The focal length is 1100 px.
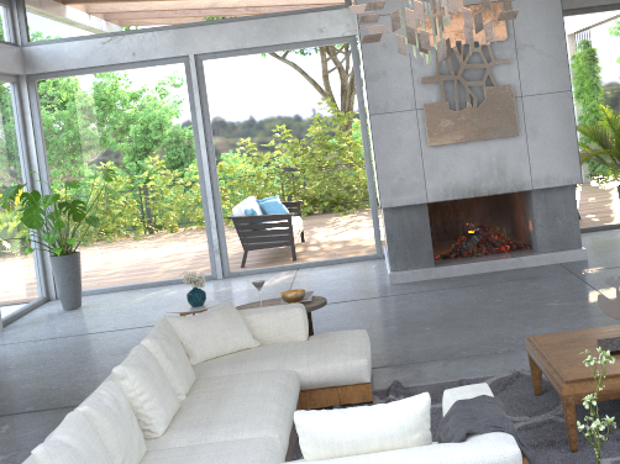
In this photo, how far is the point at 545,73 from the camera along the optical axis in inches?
422

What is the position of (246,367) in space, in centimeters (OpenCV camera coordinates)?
(-37, 80, 664)

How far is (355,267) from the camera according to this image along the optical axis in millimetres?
12647

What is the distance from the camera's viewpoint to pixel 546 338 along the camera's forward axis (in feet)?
19.9

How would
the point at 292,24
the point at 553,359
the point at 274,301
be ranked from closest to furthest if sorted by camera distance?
the point at 553,359 → the point at 274,301 → the point at 292,24

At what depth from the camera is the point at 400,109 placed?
1083cm

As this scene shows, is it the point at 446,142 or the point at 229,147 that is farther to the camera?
the point at 229,147

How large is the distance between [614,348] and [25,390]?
4.63 metres

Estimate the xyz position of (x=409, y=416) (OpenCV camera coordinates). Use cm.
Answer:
(36, 66, 394)

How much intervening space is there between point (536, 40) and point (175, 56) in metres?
4.45

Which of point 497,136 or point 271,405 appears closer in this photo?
point 271,405

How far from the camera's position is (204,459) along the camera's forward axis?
15.9 feet

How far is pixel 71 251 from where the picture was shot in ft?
40.3

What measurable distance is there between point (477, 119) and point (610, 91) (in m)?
2.88

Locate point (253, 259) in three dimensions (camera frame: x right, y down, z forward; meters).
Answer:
(-0.66, 0.33, 13.22)

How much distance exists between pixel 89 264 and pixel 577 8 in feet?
21.5

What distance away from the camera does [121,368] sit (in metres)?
5.29

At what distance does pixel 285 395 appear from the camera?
19.4 feet

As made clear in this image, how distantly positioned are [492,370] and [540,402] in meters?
0.92

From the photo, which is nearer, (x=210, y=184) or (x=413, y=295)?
(x=413, y=295)

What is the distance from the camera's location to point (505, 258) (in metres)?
11.0

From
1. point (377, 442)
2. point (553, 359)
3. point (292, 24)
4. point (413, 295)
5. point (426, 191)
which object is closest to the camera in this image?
point (377, 442)

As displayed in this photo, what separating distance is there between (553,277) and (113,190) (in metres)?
5.32
